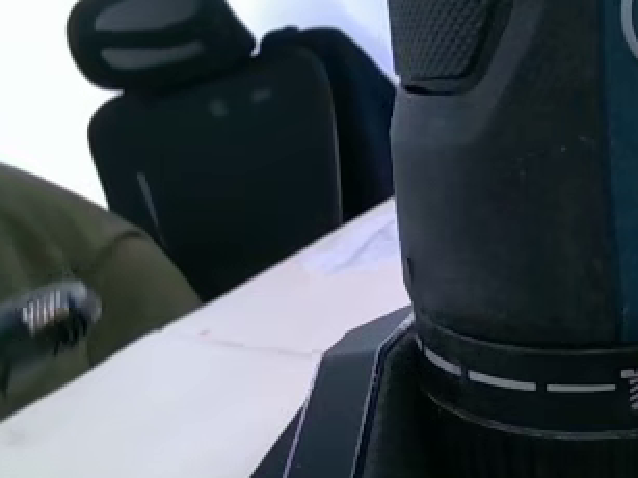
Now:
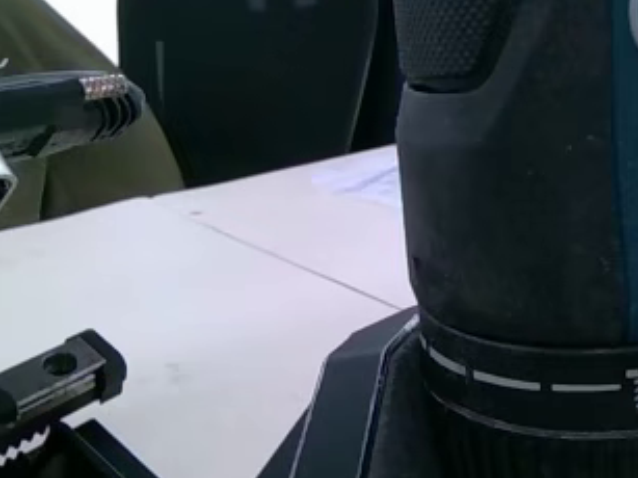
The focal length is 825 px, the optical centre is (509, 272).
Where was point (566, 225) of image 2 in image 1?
moved
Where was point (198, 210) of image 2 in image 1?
[206, 329]
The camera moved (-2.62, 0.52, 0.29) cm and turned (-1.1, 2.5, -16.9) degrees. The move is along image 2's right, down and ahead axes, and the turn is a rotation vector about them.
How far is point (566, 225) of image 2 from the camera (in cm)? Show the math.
Same point in image 1: it moved, so can't triangulate
Estimated depth: about 7.0 cm
